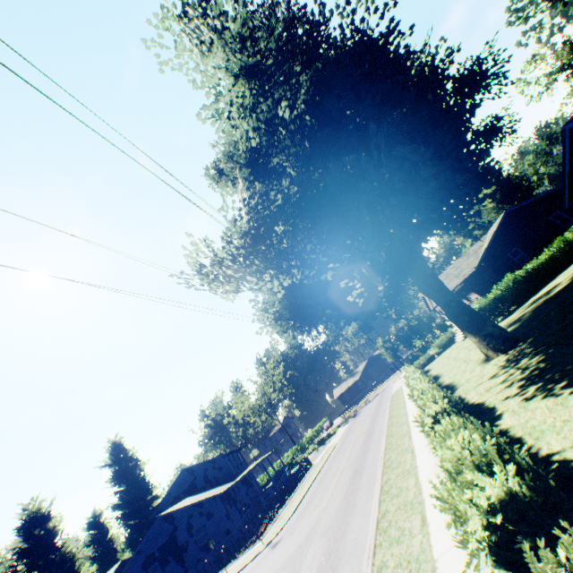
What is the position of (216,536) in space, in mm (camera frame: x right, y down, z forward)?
(-7011, 24961, 28578)

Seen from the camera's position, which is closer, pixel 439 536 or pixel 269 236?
pixel 439 536

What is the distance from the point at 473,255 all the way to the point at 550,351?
76.3 feet

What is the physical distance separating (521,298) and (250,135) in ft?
93.2

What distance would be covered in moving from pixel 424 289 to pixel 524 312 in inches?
354

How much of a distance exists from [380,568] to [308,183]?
1209 centimetres

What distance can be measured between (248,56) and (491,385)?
1711 centimetres

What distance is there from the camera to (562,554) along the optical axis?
3.43 meters

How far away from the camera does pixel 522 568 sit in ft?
13.9

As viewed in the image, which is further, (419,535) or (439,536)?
(419,535)

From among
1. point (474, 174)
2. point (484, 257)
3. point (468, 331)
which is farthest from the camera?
point (484, 257)

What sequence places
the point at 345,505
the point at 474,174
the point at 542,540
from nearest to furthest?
1. the point at 542,540
2. the point at 474,174
3. the point at 345,505

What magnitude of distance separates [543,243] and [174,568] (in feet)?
156

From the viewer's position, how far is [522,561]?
166 inches

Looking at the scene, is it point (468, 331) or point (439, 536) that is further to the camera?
point (468, 331)

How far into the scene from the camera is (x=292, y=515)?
20469 mm

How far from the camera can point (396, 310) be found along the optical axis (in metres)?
23.0

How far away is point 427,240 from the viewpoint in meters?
12.2

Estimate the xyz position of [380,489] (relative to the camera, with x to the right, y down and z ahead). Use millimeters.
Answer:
(3930, 8438, 11922)

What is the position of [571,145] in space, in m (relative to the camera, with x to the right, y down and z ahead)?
(11.83, -5.85, 11.88)

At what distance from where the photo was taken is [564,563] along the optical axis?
3365 millimetres

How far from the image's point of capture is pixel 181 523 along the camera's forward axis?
29.3 meters

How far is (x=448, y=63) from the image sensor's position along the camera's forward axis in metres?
19.1
